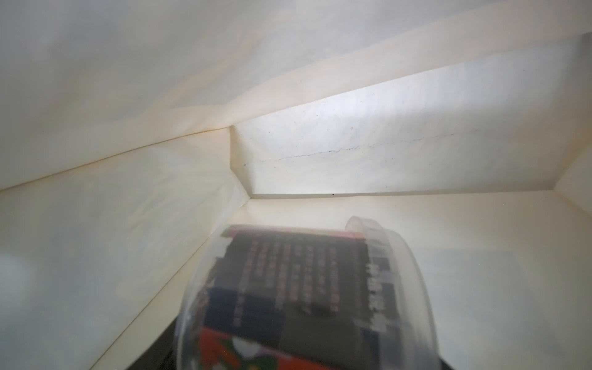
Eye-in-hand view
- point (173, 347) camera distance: 6.1 centimeters
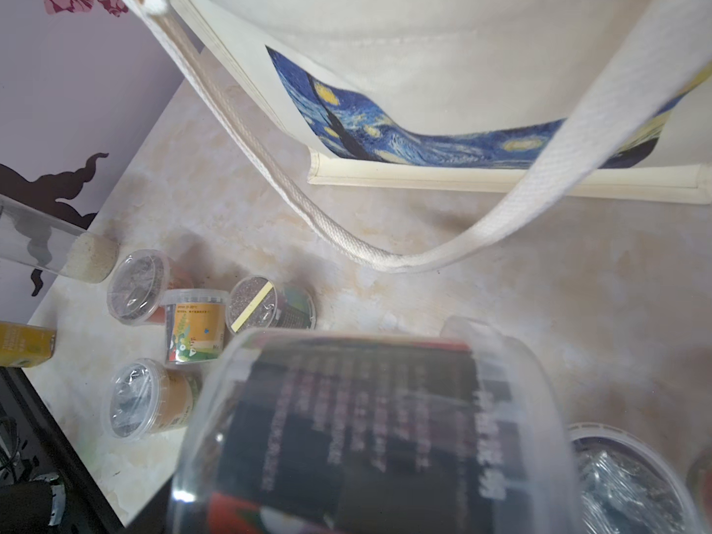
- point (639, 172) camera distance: 28.2 centimeters
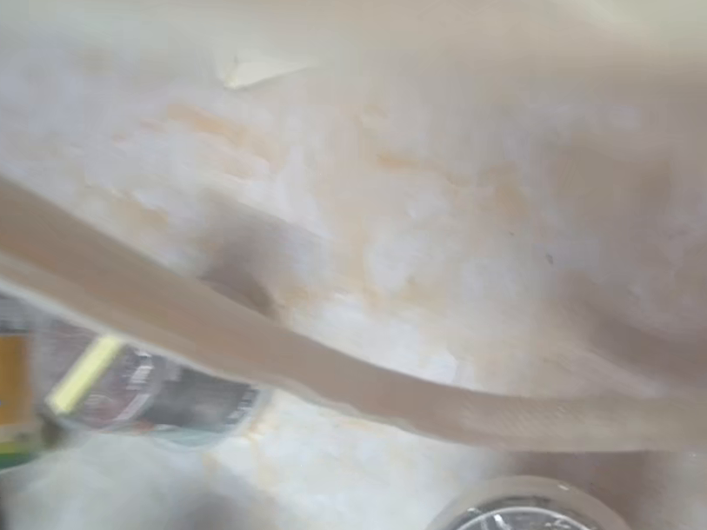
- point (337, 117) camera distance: 29.4 centimeters
